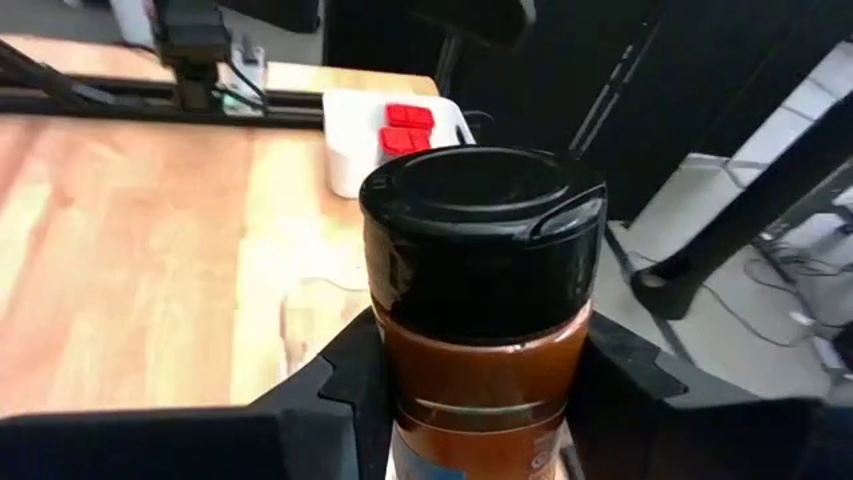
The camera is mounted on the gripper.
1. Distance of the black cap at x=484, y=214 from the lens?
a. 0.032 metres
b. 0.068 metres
b
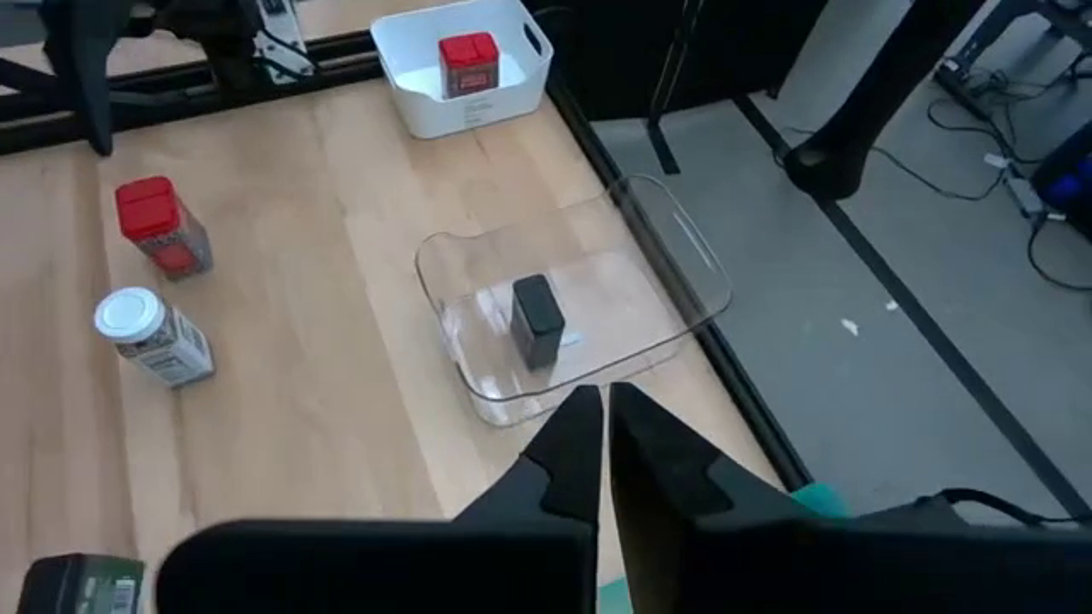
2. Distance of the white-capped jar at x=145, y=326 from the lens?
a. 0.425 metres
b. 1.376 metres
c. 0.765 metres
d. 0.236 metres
a
